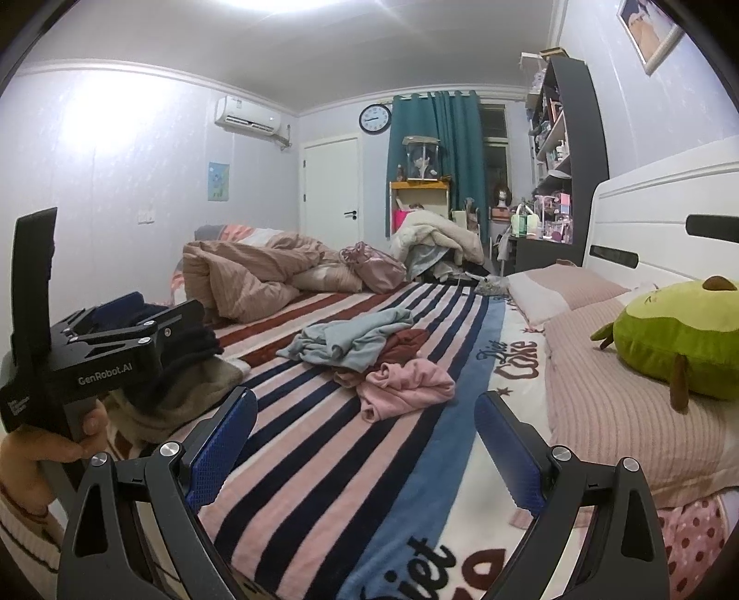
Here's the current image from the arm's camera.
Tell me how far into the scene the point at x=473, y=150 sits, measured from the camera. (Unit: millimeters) It's roughly 2501 mm from the lens.
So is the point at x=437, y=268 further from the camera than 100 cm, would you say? Yes.
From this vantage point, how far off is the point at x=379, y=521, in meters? Roughly 0.249 m from the viewpoint.
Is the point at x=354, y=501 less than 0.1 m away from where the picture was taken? No.
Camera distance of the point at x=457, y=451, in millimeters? Estimated at 353 mm.
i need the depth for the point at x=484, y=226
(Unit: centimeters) About 269.4 cm from the camera.
